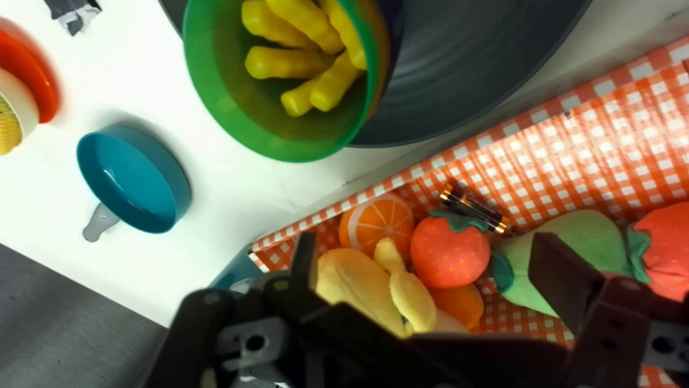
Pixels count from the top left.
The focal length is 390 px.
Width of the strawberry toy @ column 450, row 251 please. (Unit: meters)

Approximately 0.051 meters

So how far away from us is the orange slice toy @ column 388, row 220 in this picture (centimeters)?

Approximately 26.6 centimeters

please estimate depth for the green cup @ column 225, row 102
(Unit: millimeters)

Approximately 172 millimeters

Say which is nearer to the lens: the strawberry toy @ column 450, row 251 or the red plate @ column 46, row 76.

The strawberry toy

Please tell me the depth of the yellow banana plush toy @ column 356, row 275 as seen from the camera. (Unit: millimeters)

Approximately 240 millimeters

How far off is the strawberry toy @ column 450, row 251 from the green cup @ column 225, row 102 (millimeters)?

Approximately 159 millimeters

